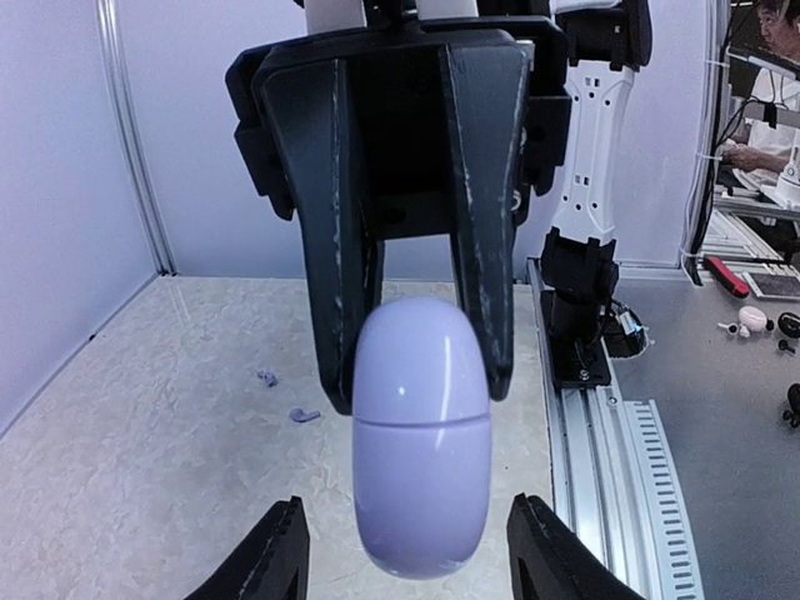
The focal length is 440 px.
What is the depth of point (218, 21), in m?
0.589
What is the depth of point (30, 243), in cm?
52.1
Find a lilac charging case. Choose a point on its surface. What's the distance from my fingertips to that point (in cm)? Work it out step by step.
Where the fingertips would meet: at (406, 519), depth ~ 9.4 cm
Lilac charging case: at (420, 394), depth ~ 5.9 cm
Forward = object depth - fingertip depth = 5.9 - 9.4 = -3.5 cm
Right of the fingertips ~ 0.1 cm
Down from the fingertips ~ -3.8 cm
Distance = sqrt(forward**2 + right**2 + down**2) = sqrt((-3.5)**2 + 0.1**2 + (-3.8)**2) = 5.2 cm
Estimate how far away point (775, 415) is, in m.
0.378
